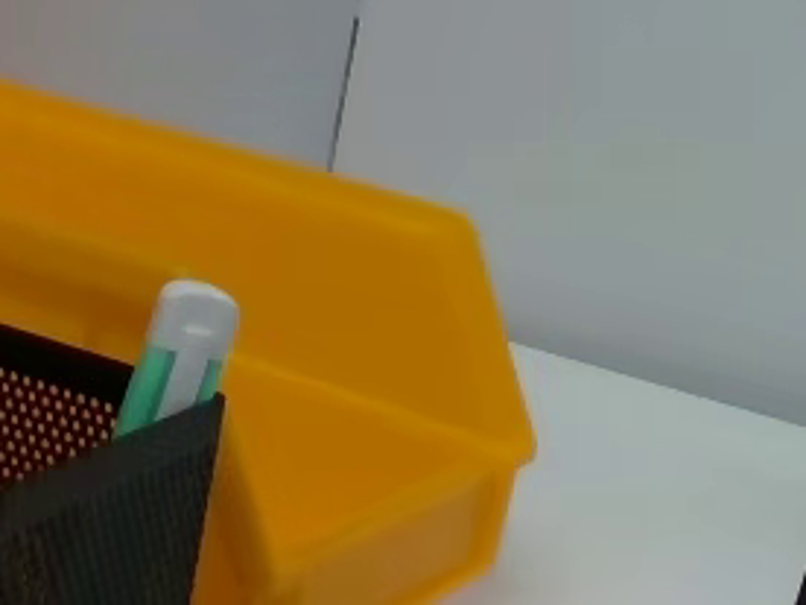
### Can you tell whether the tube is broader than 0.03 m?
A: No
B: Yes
A: No

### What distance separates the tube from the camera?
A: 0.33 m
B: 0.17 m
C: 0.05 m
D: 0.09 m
A: 0.33 m

